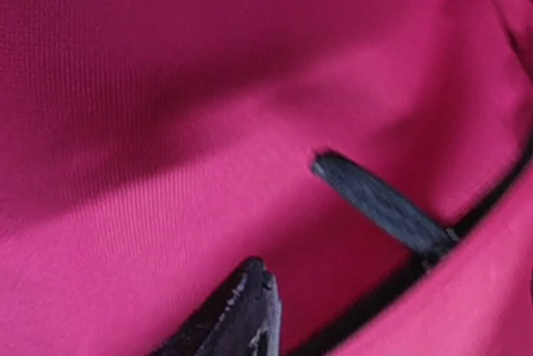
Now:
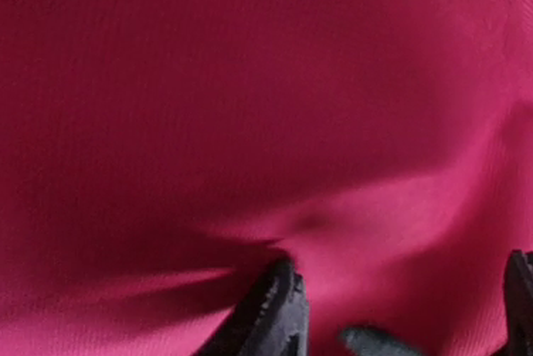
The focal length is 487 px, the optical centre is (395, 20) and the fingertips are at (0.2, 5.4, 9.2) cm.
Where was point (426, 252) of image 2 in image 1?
[406, 116]
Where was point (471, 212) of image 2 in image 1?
[434, 77]
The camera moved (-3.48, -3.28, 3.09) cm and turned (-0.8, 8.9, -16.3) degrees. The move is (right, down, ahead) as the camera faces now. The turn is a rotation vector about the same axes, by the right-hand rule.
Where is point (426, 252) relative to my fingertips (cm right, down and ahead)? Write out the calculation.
In image 1: (406, 116)
Lens distortion: too large to triangulate
Depth ≈ 10.9 cm
Right of the camera ≈ 0.7 cm
Down from the camera ≈ 5.6 cm
From the fingertips = (right, down, depth) - fingertips = (0.7, 5.6, 10.9) - (0.2, 5.4, 9.2) = (0.5, 0.2, 1.7) cm
If I closed now, would that point be between the fingertips? maybe
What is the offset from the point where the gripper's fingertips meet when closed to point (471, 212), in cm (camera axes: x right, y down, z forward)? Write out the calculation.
In image 1: (434, 77)
Lens distortion: significant, but it mostly cancels in the depth
With the camera's turn undone = (434, 77) rotated by (0.8, -8.9, 16.3) degrees = (343, 68)
Disparity in y = 68 - 212 = -144 px
Pixels from centre = 68 - 20 = 48 px
Depth = (focal length × move down - pixels from centre × move ahead) / disparity = (487 × (-3.28) - 48 × 3.09) / (-144) = (-1597.36 - 148.32) / (-144) = -1745.68 / (-144) = 12.1 cm
Right of the camera ≈ 2.0 cm
Down from the camera ≈ 5.1 cm
From the fingertips = (right, down, depth) - fingertips = (2.0, 5.1, 12.1) - (0.2, 5.4, 9.2) = (1.8, -0.3, 2.9) cm
If I closed now, would that point be between the fingertips? no
